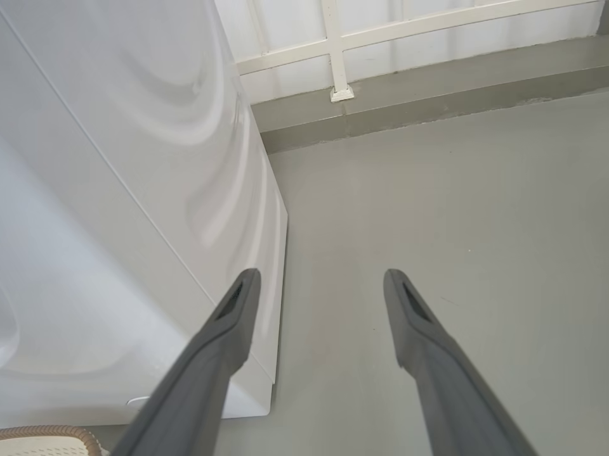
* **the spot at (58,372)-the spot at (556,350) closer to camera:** The spot at (58,372).
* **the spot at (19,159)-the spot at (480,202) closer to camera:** The spot at (19,159).
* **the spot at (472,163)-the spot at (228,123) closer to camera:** The spot at (228,123).
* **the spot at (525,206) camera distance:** 59cm.
